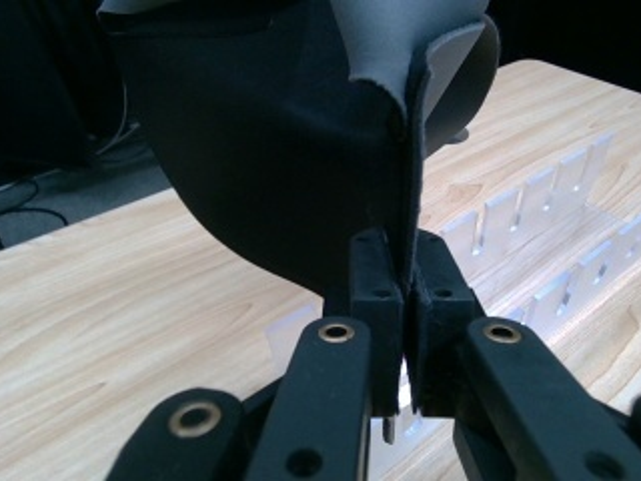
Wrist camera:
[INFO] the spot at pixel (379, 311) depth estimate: 3.1 inches
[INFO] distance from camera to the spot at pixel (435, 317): 3.1 inches
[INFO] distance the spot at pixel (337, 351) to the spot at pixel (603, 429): 1.5 inches
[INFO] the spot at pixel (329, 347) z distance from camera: 2.7 inches
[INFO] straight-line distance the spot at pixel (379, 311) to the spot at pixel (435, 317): 0.4 inches
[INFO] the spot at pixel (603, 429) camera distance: 2.0 inches
